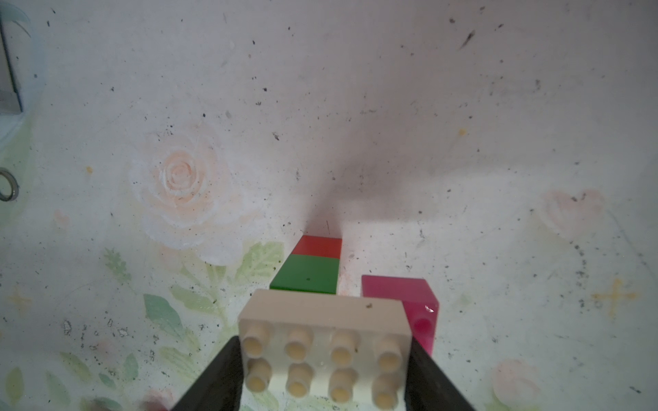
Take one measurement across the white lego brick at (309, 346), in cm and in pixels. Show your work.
True size ≈ 6.0 cm
Edge pixels: (240, 339), (408, 356)
Size in pixels = √((408 − 240)² + (356 − 339)²) = 169 px
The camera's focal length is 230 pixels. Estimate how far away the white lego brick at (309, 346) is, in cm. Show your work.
Distance from the camera = focal length × true size / size in pixels = 230 × 6.0 / 169 = 8.2 cm
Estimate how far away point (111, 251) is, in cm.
21.5
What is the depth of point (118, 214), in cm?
20.6
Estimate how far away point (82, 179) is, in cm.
20.4
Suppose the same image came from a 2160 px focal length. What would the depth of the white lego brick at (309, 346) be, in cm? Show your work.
Distance from the camera = focal length × true size / size in pixels = 2160 × 6.0 / 169 = 76.7 cm
